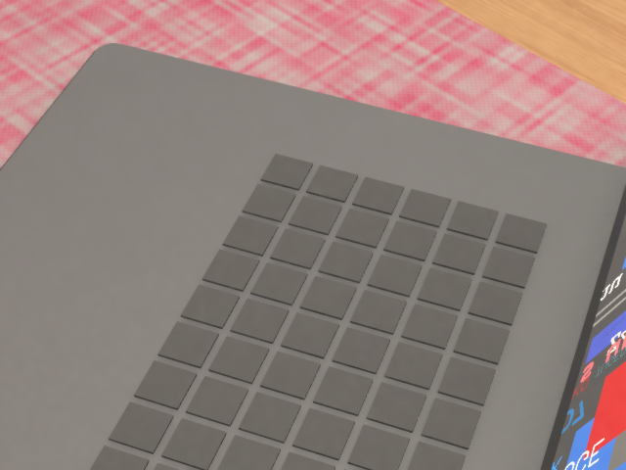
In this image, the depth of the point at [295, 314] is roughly 47.2 cm.
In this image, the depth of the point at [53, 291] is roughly 48.0 cm.
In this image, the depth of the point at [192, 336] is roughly 46.5 cm.
